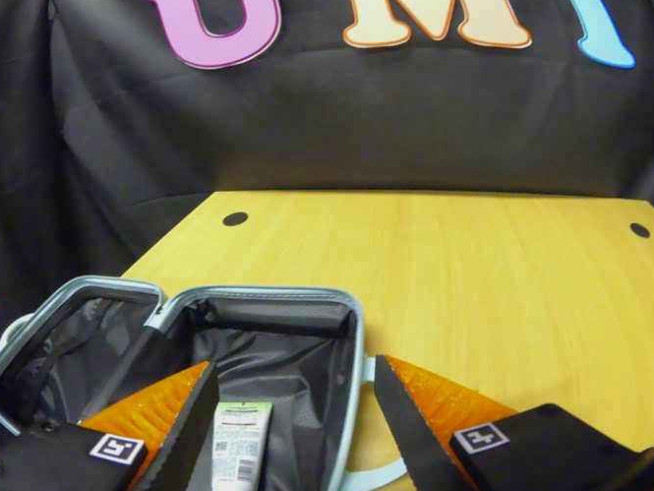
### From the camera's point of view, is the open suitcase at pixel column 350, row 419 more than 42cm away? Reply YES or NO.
NO

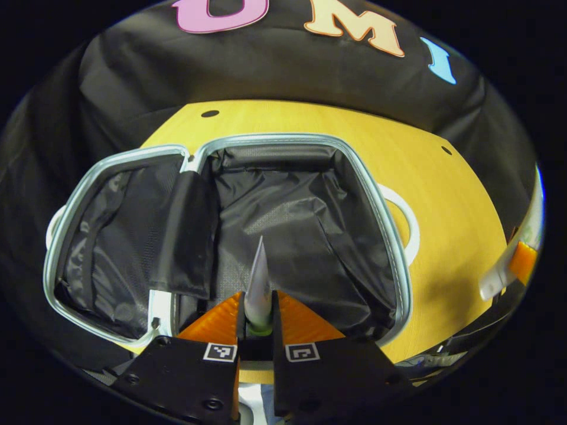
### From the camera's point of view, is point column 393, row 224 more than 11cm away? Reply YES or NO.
YES

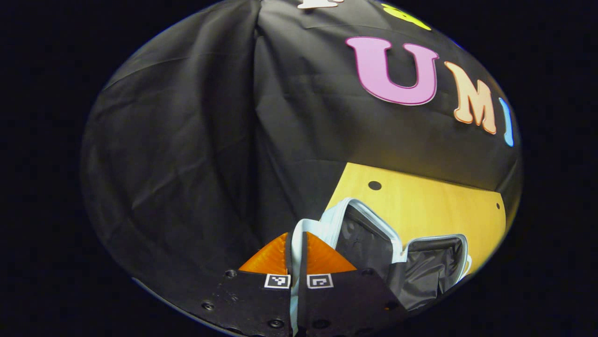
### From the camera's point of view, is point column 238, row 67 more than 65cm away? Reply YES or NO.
NO

